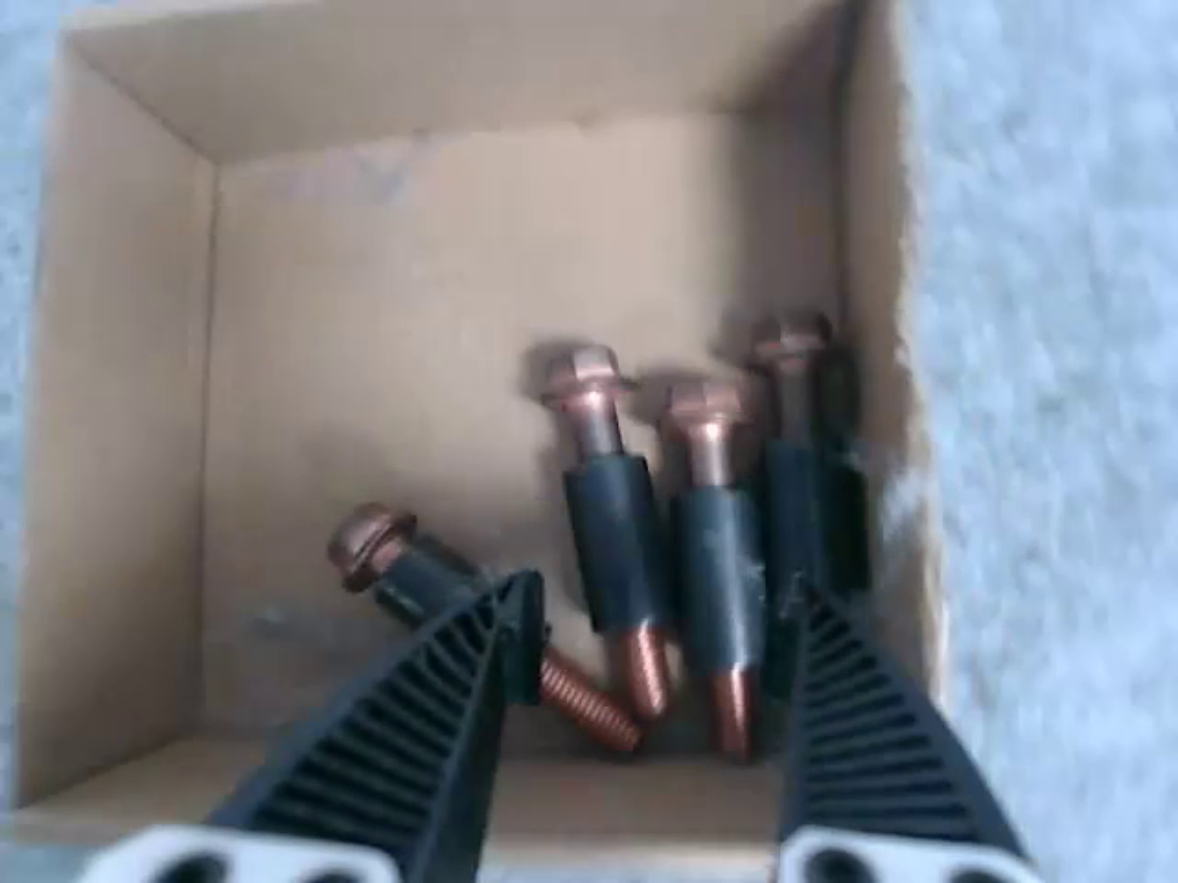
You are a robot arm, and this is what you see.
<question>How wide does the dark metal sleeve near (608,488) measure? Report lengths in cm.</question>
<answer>1.7 cm</answer>
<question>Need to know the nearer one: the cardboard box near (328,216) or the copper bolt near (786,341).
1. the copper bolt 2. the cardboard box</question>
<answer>1</answer>
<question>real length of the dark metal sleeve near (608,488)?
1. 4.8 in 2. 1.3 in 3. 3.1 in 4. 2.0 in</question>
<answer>2</answer>
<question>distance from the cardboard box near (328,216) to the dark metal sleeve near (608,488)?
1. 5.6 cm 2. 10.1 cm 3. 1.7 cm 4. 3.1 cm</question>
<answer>2</answer>
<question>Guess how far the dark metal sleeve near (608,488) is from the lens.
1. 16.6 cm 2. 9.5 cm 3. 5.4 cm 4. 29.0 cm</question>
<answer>1</answer>
